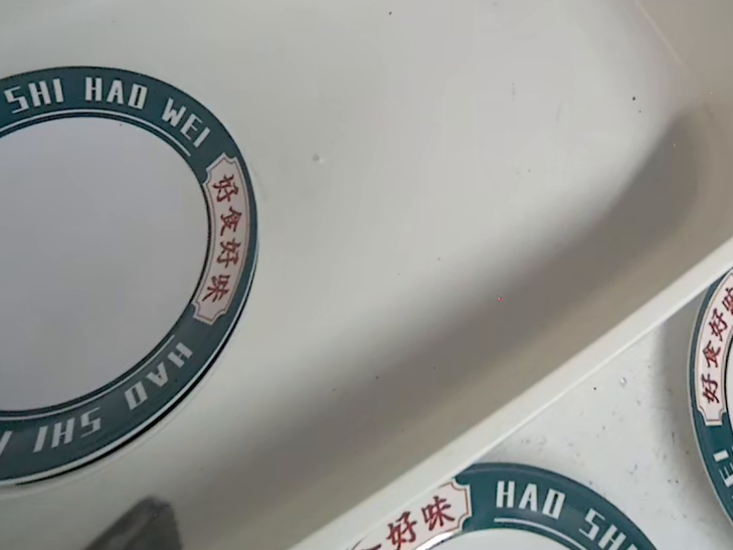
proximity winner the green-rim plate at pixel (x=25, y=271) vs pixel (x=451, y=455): pixel (x=451, y=455)
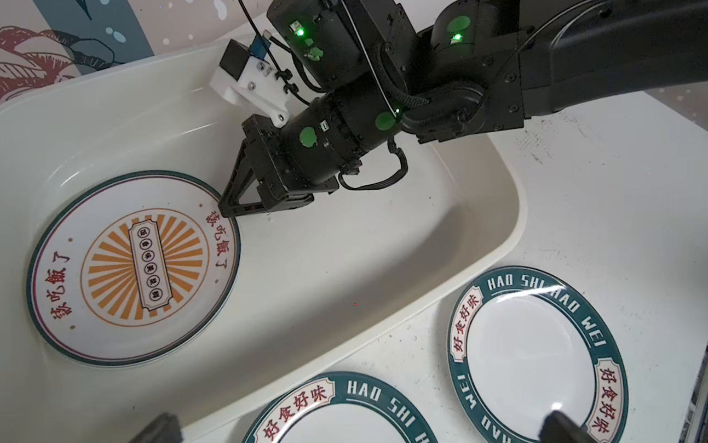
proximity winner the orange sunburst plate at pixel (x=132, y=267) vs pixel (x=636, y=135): the orange sunburst plate at pixel (x=132, y=267)
